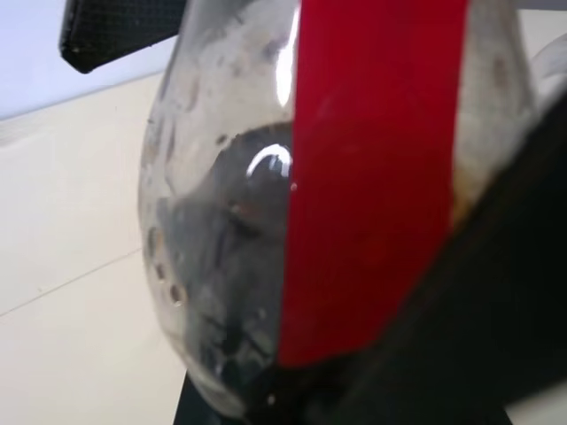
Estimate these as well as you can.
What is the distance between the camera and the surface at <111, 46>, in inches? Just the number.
3.1
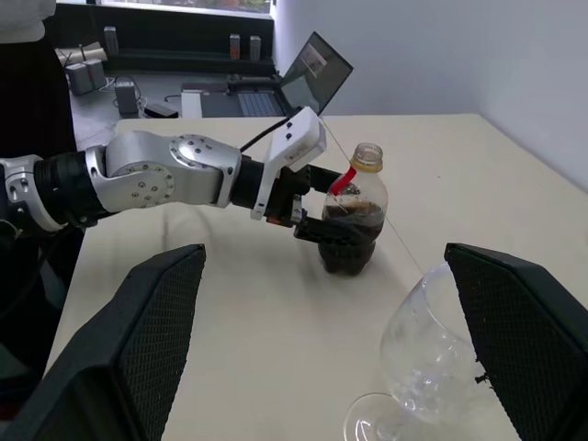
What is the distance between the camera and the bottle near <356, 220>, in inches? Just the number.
14.3
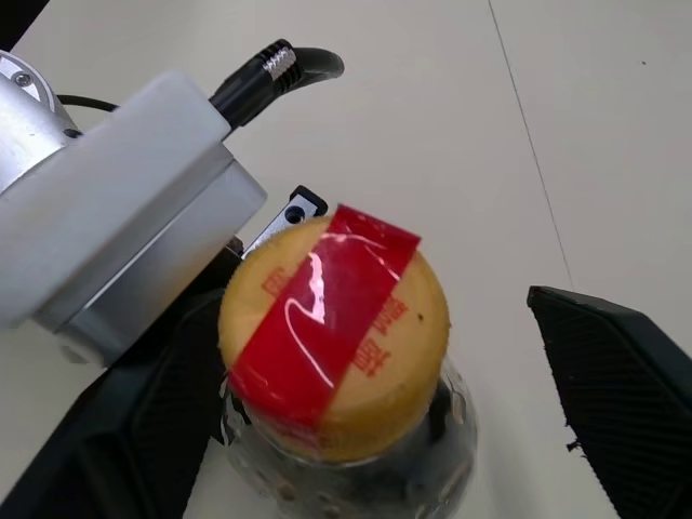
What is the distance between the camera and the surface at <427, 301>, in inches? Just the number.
2.5
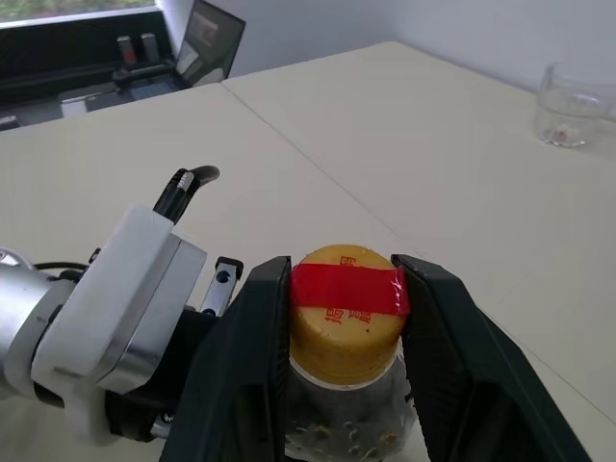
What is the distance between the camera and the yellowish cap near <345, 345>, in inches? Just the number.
3.1
